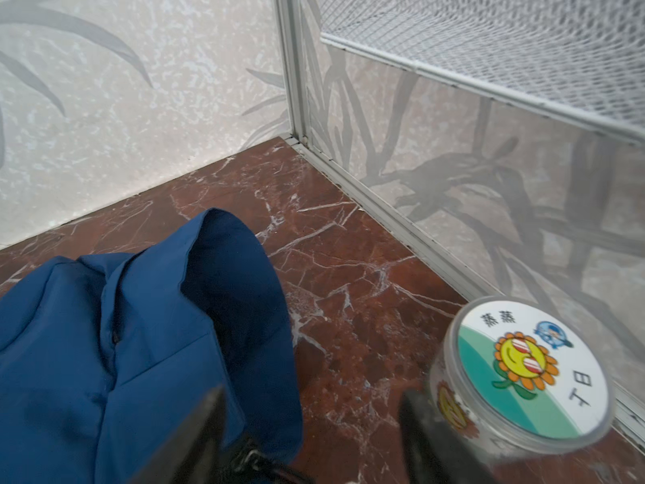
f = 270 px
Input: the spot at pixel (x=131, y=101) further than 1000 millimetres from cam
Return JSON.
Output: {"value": false}
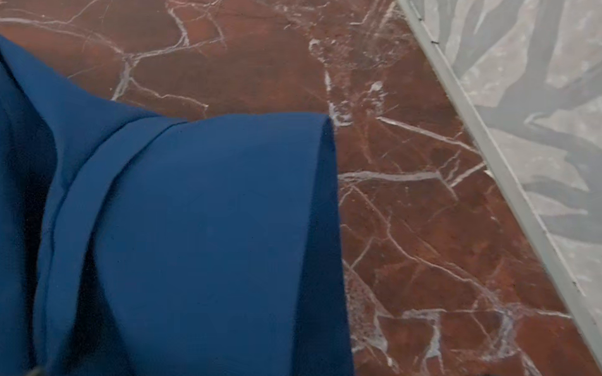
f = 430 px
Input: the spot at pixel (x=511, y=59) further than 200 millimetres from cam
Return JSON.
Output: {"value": true}
